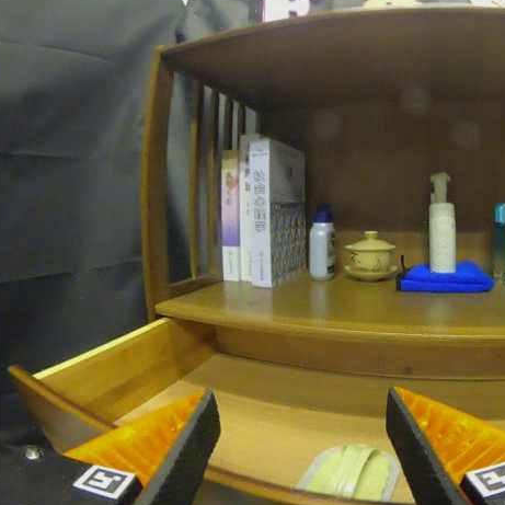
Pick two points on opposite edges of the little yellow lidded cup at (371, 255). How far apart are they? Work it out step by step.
Real span ~ 8.6 cm
Edges: (342, 255), (396, 255)
Apparent span = 396 - 342 = 54 px
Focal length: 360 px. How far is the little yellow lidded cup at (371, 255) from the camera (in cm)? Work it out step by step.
Distance = focal length * real span / apparent span = 360 * 8.6 / 54 = 57.3 cm
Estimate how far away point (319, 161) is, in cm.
68.8
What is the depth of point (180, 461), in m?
0.088
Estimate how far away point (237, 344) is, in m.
0.492
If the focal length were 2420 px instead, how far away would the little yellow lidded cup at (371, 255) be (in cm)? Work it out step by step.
Distance = focal length * real span / apparent span = 2420 * 8.6 / 54 = 385.4 cm
